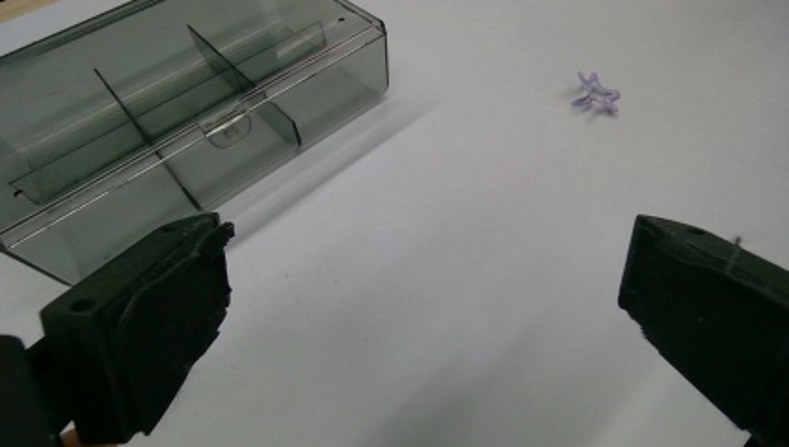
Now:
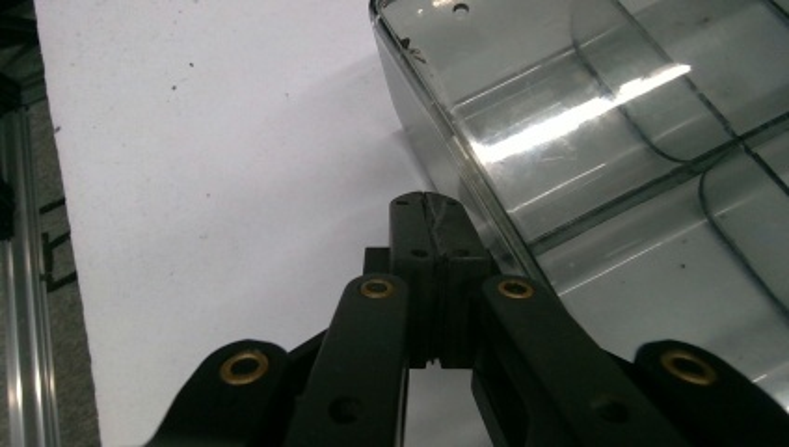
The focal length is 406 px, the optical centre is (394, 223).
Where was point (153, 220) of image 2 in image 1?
out of view
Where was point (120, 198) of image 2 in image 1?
out of view
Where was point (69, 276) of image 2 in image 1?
out of view
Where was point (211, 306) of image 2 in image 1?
out of view
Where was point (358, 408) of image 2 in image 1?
on the gripper
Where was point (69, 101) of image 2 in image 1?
out of view
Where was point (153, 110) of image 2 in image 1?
out of view
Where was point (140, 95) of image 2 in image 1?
out of view
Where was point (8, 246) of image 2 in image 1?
out of view
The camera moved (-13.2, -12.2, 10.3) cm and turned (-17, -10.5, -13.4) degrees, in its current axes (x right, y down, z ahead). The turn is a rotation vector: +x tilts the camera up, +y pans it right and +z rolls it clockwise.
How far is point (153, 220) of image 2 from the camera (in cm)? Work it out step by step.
Match in image 1: out of view, so can't triangulate
Estimated depth ~ 13.6 cm
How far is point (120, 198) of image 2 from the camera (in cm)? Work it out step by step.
Match in image 1: out of view, so can't triangulate
Estimated depth ~ 14.0 cm
